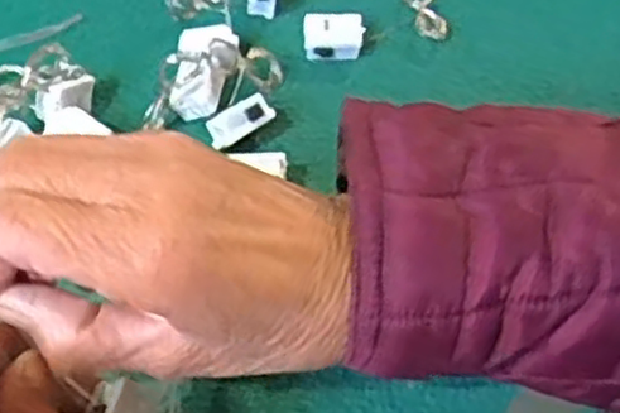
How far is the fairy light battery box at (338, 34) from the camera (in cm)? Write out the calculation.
Opposite edges: (302, 35), (365, 35)
Actual span ≈ 3.0 cm
Span in pixels = 365 − 302 = 63 px
Focal length ≈ 890 px
Depth = focal length × actual span ÷ span in pixels = 890 × 3.0 ÷ 63 = 42.4 cm
